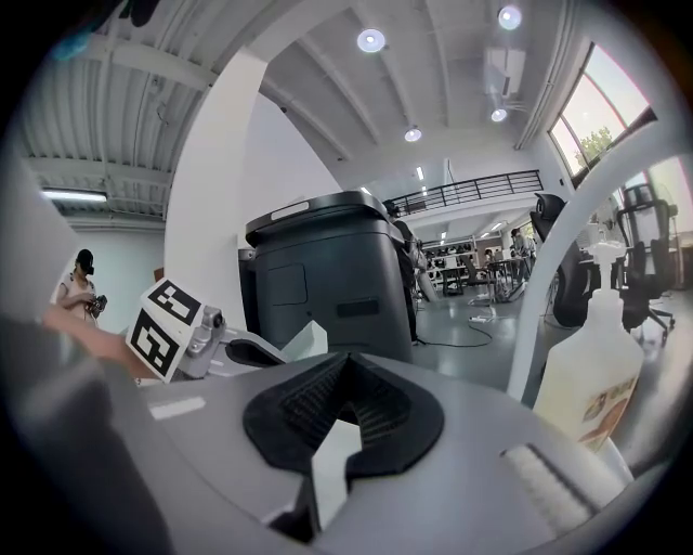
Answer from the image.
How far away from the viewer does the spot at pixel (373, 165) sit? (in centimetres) 518.3 centimetres
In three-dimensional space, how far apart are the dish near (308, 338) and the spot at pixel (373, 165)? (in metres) 6.358 metres
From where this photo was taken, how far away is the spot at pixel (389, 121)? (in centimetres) 387.3 centimetres
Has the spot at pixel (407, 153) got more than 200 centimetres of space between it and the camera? yes
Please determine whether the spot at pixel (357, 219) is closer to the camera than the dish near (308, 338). no
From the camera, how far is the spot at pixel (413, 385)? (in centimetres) 6.3 centimetres
